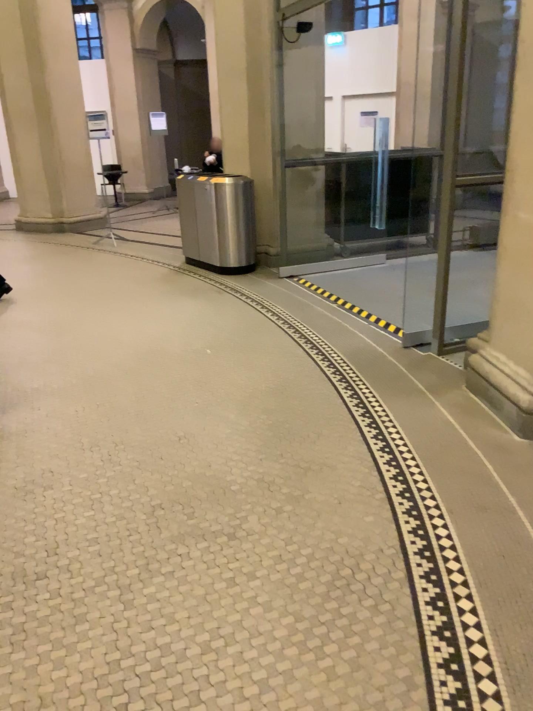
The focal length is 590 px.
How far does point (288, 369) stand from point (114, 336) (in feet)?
4.99

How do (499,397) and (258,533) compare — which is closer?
(258,533)

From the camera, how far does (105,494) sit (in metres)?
2.62

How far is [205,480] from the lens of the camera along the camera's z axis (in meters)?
2.70

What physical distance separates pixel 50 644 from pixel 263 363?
2371 mm

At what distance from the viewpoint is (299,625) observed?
1.89 metres

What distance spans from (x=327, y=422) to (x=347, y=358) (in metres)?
0.92

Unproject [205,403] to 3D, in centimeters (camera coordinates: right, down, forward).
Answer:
(-35, 32, 345)

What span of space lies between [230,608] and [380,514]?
29.9 inches

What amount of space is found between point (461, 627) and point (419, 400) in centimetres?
166

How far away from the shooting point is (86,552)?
88.9 inches

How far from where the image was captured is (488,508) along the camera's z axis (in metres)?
2.42

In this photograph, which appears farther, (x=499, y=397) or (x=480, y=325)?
(x=480, y=325)

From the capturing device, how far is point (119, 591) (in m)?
2.06

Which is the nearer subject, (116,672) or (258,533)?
(116,672)

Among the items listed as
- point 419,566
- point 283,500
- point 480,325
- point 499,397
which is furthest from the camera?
point 480,325

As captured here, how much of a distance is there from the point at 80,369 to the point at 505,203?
280cm

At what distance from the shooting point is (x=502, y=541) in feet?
7.31

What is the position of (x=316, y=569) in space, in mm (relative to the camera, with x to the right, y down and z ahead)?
(185, 801, 2131)

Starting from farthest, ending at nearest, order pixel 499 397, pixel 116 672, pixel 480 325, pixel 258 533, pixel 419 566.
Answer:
pixel 480 325
pixel 499 397
pixel 258 533
pixel 419 566
pixel 116 672

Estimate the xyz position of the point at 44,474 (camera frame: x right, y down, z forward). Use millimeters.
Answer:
(-1043, 600, 2781)

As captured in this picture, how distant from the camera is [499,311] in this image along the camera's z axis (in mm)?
3264

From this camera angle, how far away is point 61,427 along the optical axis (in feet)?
10.5
